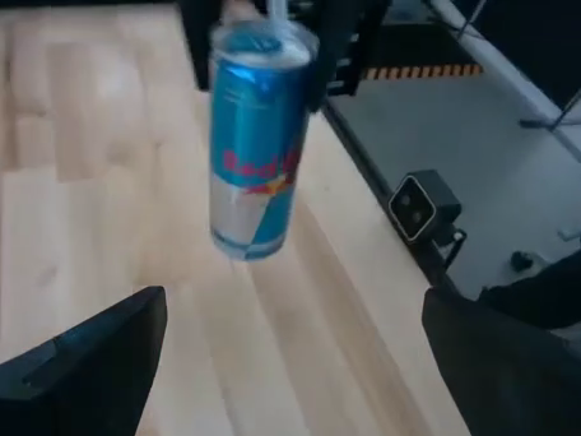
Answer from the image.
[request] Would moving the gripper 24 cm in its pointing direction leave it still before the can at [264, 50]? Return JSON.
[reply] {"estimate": false}
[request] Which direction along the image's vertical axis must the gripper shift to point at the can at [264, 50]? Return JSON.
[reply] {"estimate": "up"}
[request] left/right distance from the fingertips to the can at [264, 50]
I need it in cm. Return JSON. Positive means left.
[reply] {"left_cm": 0.8}
